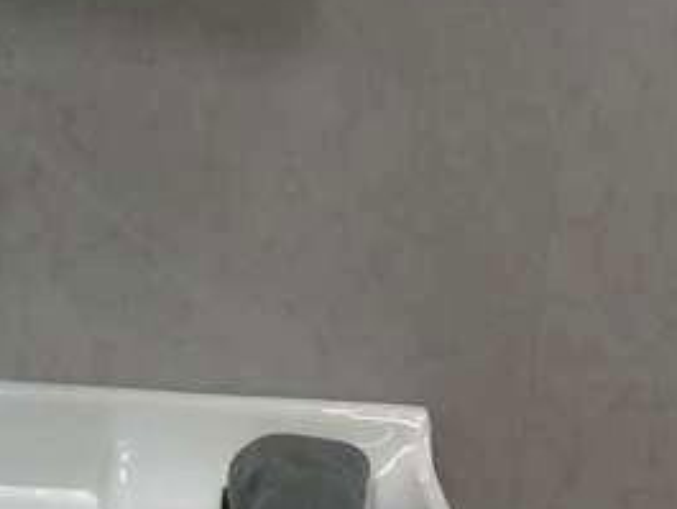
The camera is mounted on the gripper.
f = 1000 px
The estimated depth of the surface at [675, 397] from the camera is 0.755 m.
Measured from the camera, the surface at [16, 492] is 0.699 m away.
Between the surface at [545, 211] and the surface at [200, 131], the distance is 0.250 m.
